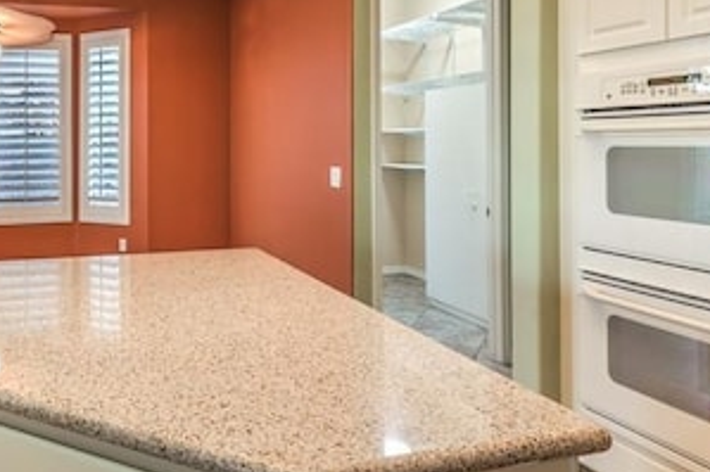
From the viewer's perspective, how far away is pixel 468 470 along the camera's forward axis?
3.38 ft

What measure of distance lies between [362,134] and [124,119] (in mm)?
2778

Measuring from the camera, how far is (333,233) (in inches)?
146

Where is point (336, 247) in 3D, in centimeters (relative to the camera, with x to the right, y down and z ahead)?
(-12, 5, 370)

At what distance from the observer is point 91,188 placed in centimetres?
559

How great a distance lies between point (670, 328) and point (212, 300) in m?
1.41

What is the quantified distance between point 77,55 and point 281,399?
5.20 metres

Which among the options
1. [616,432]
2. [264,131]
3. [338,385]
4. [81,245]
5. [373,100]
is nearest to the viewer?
[338,385]

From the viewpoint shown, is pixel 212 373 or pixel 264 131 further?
pixel 264 131

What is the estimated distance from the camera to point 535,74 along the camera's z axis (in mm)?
2688

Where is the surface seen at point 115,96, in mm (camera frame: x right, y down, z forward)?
(-2017, -1173, 5426)

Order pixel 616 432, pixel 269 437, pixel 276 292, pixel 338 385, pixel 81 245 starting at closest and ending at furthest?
pixel 269 437 < pixel 338 385 < pixel 276 292 < pixel 616 432 < pixel 81 245

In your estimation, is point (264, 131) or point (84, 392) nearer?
point (84, 392)

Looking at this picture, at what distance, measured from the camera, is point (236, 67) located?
531 cm

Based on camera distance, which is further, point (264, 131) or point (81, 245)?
point (81, 245)

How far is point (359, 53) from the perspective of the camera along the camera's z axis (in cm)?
341

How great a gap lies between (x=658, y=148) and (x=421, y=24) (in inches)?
117

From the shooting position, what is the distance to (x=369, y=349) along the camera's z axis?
146 centimetres

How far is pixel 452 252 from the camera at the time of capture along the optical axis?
4.93 m

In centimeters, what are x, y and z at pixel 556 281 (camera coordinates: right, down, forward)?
(71, 15, 278)

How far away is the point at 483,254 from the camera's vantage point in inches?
178

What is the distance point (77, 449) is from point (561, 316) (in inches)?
81.8

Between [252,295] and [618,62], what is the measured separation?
1.46 m
